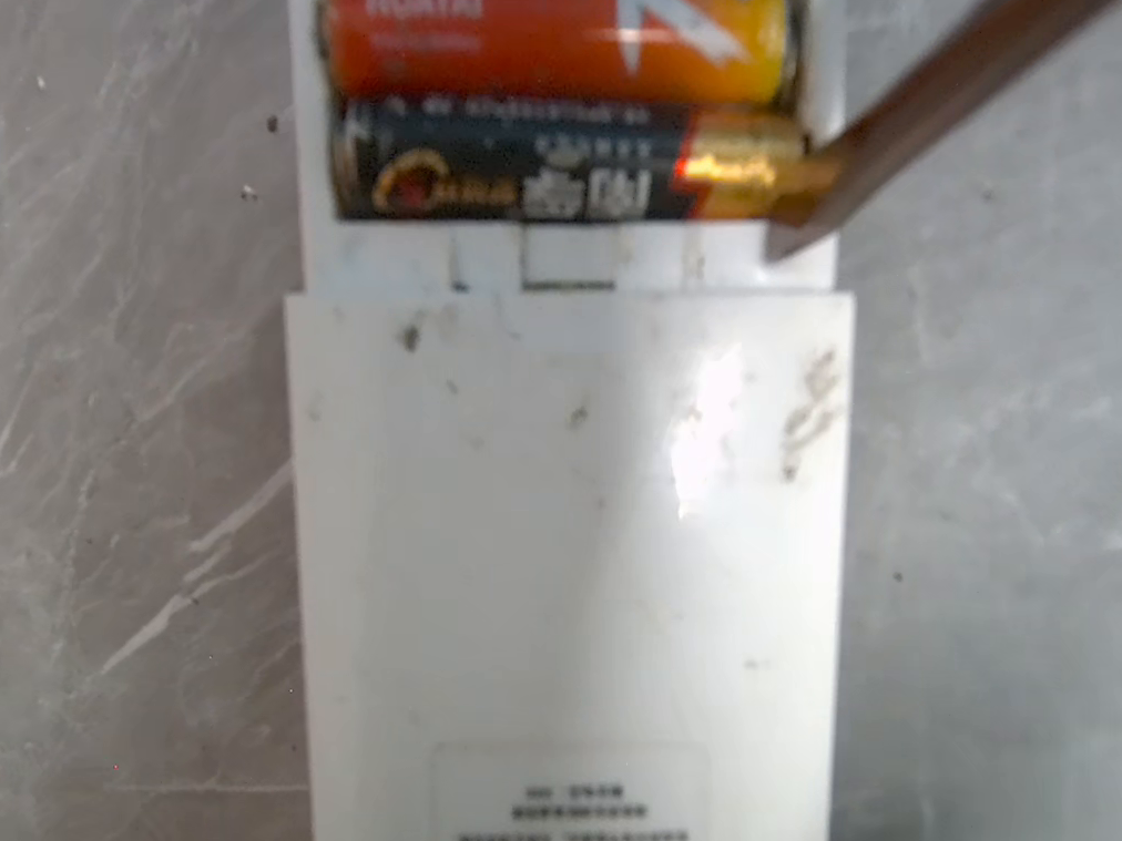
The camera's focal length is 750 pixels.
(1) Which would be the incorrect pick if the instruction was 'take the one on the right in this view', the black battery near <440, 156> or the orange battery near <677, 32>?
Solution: the black battery
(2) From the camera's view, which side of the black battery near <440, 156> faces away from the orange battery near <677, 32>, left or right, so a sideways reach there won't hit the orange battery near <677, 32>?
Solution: left
